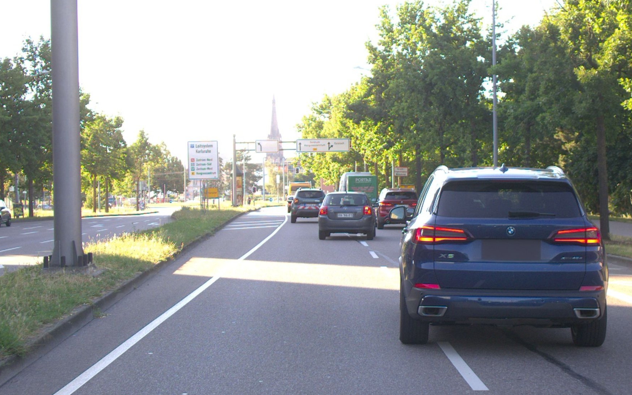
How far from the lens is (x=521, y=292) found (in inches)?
416

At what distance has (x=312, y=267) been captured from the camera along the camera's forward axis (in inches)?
960

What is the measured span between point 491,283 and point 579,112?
2163 centimetres

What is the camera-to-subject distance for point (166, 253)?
80.4 ft

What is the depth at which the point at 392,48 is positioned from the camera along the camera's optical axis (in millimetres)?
70651

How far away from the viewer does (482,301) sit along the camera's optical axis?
34.9ft

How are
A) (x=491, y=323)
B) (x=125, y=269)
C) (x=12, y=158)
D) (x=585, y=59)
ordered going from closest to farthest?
(x=491, y=323)
(x=125, y=269)
(x=585, y=59)
(x=12, y=158)

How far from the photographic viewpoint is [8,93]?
71.0m

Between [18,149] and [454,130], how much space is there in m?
31.4

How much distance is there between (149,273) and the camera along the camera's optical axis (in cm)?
1971

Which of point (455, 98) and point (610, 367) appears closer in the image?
point (610, 367)

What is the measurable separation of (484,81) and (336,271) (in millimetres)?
27321

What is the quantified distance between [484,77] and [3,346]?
41070 millimetres

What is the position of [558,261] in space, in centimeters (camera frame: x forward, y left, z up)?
(1039, -204, -54)

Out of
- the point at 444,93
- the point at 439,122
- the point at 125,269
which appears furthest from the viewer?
the point at 439,122

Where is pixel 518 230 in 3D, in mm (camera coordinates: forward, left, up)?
(10602, -1742, -283)

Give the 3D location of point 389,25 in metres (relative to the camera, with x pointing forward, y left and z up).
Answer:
(71.03, -4.25, 9.81)

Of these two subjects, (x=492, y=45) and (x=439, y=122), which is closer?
(x=492, y=45)

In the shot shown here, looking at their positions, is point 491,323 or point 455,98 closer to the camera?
point 491,323

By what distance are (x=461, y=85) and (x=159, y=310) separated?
35.7 metres

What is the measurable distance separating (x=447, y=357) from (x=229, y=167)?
52886 millimetres

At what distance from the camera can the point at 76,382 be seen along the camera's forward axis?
384 inches

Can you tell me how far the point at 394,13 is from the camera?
232 feet
